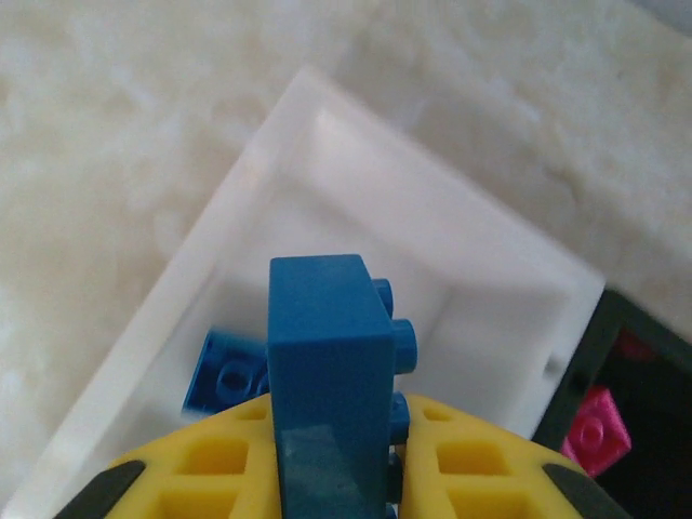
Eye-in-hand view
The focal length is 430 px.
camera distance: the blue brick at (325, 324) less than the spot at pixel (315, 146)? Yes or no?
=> yes
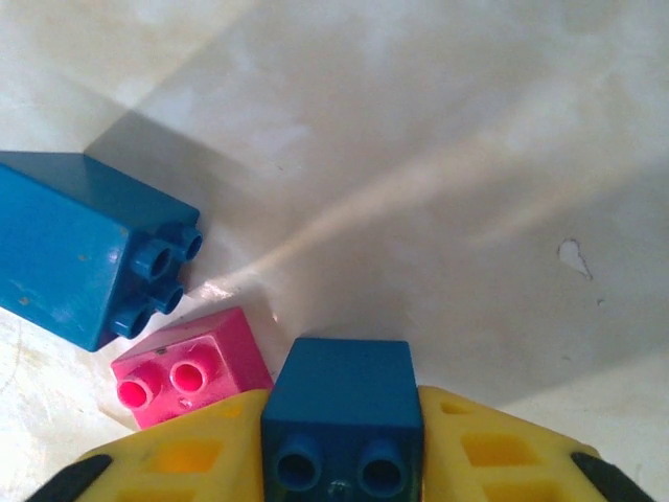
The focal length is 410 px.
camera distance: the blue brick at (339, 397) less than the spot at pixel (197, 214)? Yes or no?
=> yes
